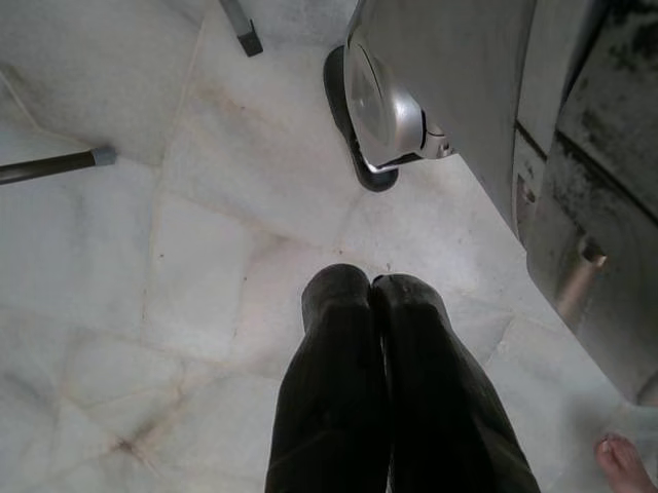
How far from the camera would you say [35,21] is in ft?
1.697

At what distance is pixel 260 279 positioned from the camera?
0.644 metres

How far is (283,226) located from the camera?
618 millimetres

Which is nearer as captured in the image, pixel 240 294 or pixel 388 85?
pixel 388 85

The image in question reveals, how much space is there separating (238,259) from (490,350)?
0.443 m

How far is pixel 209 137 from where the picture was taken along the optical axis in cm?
57.2

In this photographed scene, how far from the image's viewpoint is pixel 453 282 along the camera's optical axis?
65.4 centimetres

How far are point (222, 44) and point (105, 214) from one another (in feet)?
0.959

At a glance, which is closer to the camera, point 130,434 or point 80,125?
point 80,125

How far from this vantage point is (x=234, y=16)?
0.493 metres

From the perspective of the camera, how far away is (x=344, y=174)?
1.955 feet

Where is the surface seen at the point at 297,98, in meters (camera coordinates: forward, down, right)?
(0.559, -0.201, -0.047)

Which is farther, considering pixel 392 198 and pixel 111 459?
pixel 111 459

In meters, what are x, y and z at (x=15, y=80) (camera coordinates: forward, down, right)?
(0.538, -0.218, -0.412)

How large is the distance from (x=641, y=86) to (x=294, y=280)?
578mm

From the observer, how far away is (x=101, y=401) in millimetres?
710

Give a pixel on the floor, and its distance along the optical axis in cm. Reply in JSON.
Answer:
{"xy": [153, 236], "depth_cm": 61.6}

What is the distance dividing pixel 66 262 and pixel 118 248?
0.278 ft
